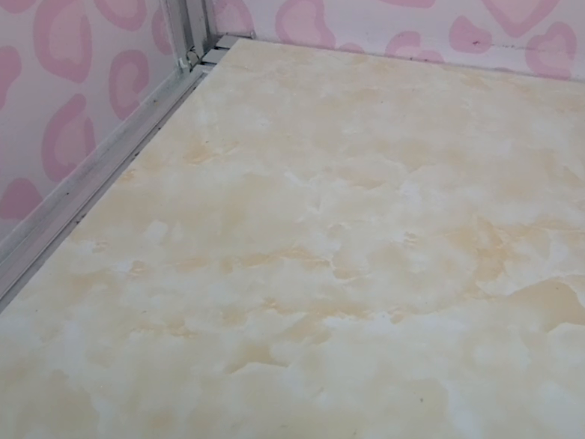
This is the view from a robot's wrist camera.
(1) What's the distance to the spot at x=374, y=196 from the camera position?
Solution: 0.303 m
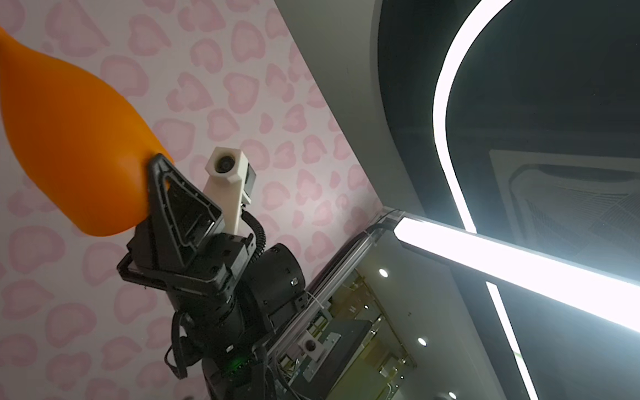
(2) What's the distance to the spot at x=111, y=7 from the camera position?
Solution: 0.561 m
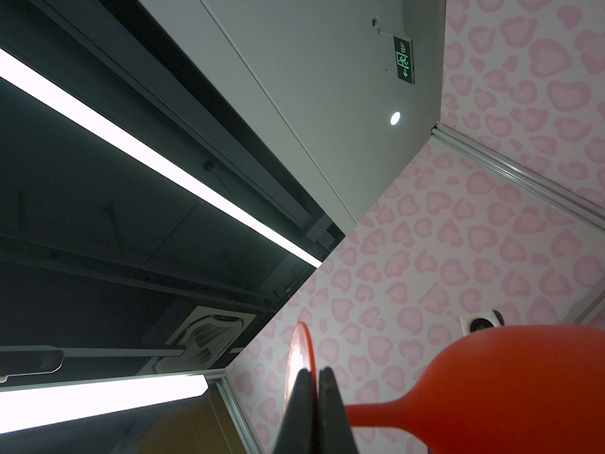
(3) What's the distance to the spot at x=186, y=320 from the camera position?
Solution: 2.544 m
